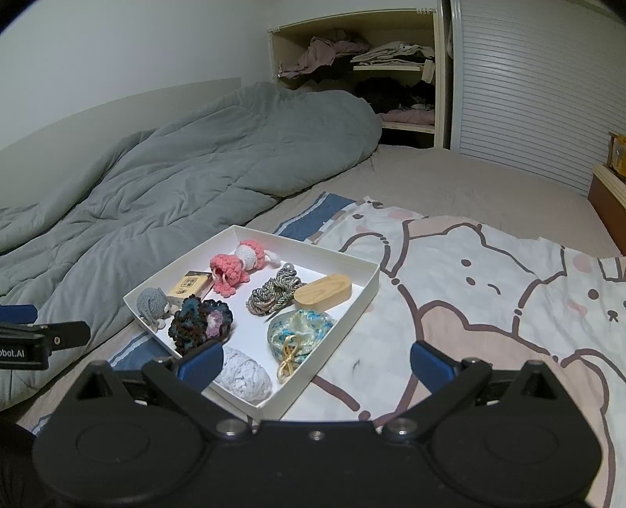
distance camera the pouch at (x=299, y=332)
It's roughly 13.7in from the lens.
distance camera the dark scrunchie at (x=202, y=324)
It's roughly 13.6in from the lens.
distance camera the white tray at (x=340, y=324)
It's roughly 13.6in from the lens.
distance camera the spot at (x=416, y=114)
It's roughly 42.0in from the lens.
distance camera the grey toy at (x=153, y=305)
It's roughly 15.3in from the lens.
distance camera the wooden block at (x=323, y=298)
It's roughly 15.8in from the lens.
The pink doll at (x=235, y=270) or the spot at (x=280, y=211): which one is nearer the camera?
The pink doll at (x=235, y=270) is closer.
